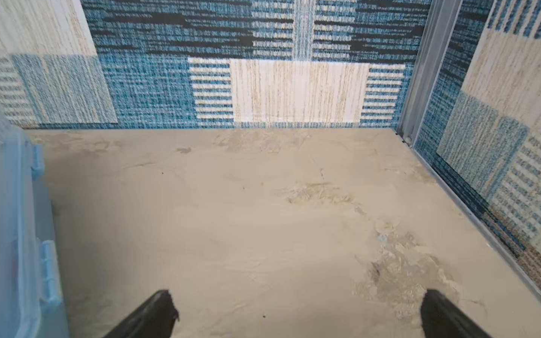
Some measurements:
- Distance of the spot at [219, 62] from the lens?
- I'd say 453 millimeters.
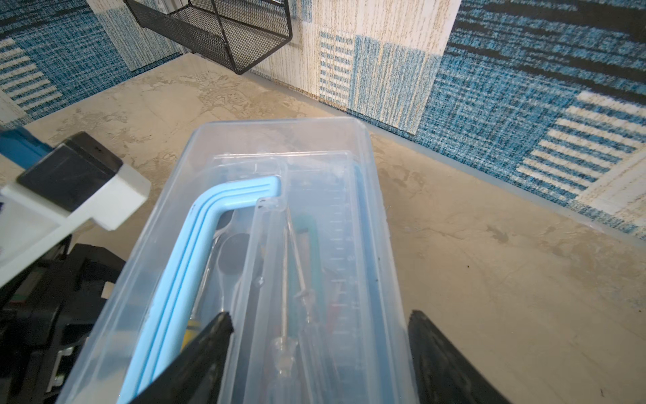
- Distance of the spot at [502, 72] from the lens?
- I'd say 260 millimeters.
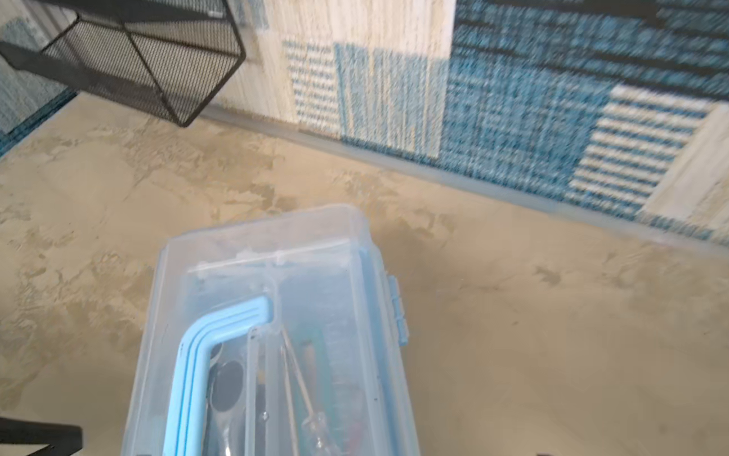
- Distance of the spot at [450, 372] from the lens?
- I'd say 305 millimeters.
